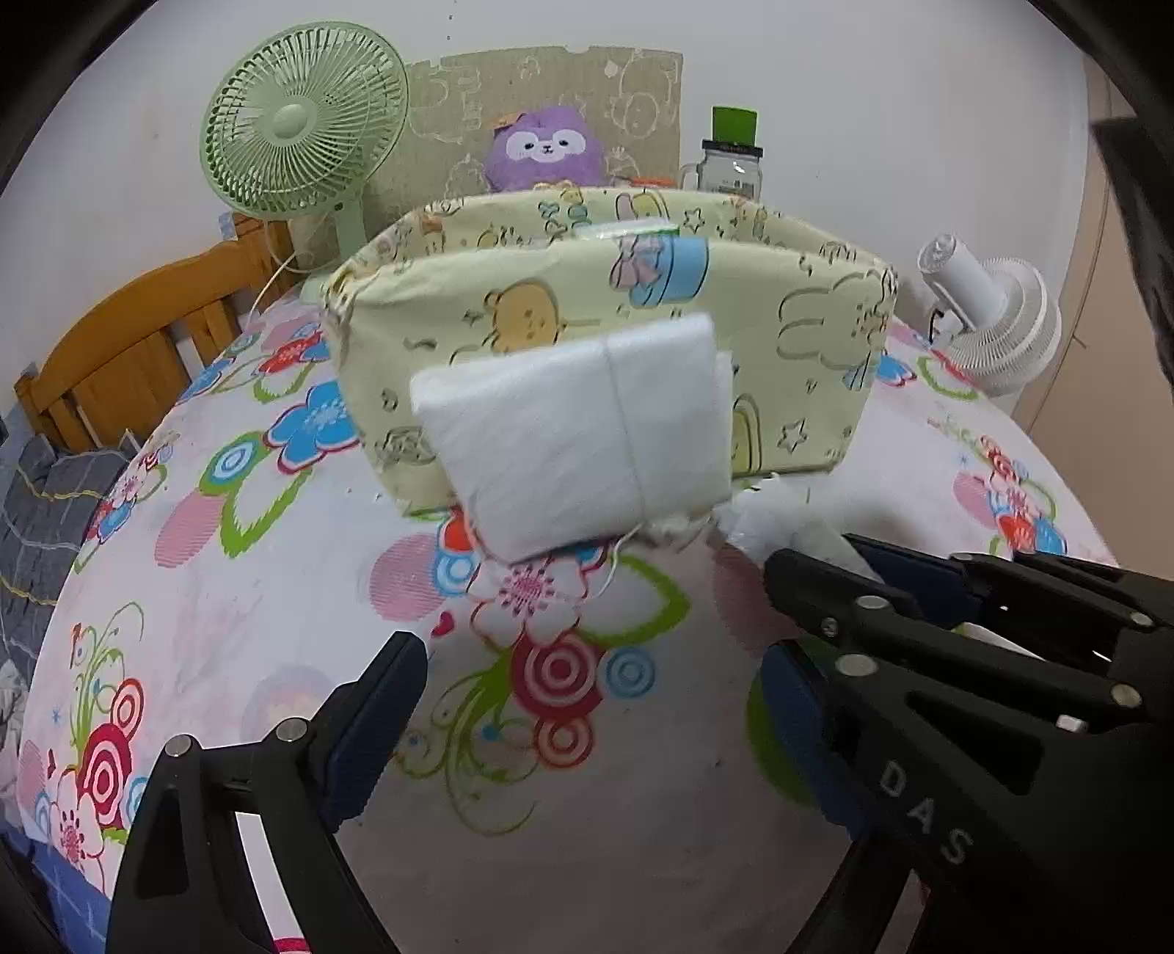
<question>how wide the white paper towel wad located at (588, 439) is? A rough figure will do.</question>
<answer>Looks like 0.08 meters.</answer>
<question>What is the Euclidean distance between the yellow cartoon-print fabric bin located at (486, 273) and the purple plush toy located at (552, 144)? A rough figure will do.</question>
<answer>Somewhere around 0.46 meters.</answer>
